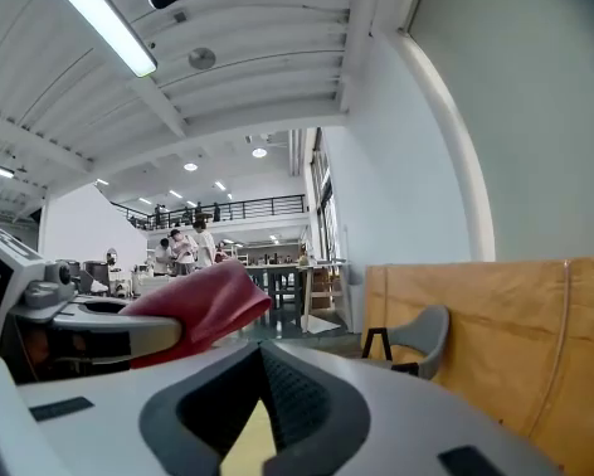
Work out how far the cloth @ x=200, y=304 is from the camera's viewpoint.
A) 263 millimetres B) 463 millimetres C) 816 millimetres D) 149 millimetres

D)

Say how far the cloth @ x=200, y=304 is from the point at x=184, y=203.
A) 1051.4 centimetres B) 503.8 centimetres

B)

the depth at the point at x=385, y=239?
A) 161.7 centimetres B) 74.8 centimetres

A)

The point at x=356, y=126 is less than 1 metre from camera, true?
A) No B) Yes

A)

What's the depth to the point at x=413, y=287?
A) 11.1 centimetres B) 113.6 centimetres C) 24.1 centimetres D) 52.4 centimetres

B)

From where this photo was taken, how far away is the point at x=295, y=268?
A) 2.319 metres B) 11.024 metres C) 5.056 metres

A)

